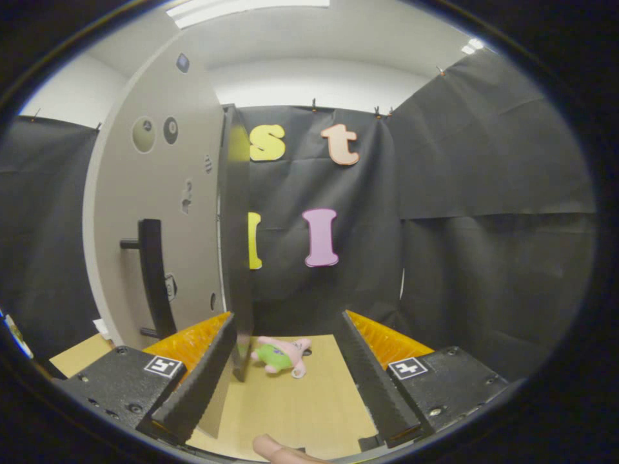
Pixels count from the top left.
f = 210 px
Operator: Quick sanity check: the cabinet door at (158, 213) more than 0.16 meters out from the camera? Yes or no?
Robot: yes
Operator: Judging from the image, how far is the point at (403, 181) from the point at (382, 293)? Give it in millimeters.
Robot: From the point at (403, 181) to the point at (382, 293) it is 713 millimeters.
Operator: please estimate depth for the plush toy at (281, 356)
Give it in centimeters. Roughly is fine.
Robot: Along the camera's viewing axis, the plush toy at (281, 356) is 61 centimeters out.
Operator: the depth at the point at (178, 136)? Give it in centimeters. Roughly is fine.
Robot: The distance between the lens and the point at (178, 136) is 24 centimeters.
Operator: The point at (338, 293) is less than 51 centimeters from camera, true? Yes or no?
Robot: no
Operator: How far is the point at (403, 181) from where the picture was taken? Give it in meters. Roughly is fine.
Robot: The distance between the lens and the point at (403, 181) is 1.02 meters.
